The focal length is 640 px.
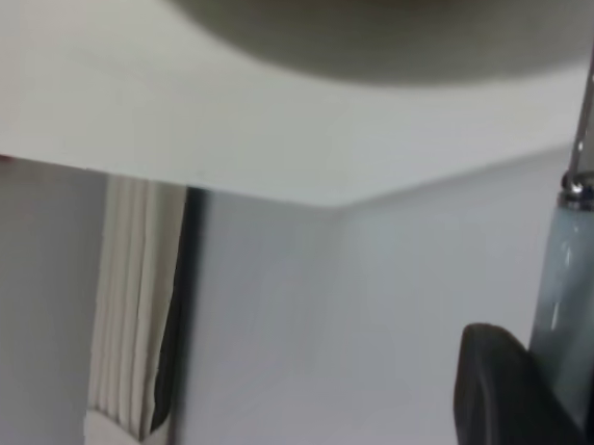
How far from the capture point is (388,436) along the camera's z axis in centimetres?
61.6

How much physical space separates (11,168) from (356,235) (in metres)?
1.001

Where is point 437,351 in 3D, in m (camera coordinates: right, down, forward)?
(0.124, 0.115, 0.565)

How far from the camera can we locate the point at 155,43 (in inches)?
12.99

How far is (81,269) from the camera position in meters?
1.430

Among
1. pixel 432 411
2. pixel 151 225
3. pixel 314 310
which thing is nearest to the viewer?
pixel 432 411

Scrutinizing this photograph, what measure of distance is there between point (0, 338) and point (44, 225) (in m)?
0.257

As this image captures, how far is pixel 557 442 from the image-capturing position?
0.280 feet

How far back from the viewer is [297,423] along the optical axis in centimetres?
78.1

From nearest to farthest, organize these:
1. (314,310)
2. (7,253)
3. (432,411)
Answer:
(432,411) → (314,310) → (7,253)

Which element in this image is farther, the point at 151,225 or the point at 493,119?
the point at 151,225

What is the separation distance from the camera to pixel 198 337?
1126mm

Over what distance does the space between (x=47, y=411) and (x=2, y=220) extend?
0.422m

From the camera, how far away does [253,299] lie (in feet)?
3.063

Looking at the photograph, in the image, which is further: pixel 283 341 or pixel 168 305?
pixel 168 305

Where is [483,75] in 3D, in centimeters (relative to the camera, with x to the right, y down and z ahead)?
(9.7, -7.7, 33.6)

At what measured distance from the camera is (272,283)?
2.889 feet

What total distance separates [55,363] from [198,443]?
0.472 metres

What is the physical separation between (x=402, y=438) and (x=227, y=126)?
342mm

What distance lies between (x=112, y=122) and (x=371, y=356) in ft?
1.161

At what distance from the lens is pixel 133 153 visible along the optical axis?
0.536 m

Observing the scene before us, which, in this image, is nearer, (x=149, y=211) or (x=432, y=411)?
(x=432, y=411)

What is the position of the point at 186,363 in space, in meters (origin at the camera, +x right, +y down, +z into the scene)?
(-0.203, 0.260, 1.171)
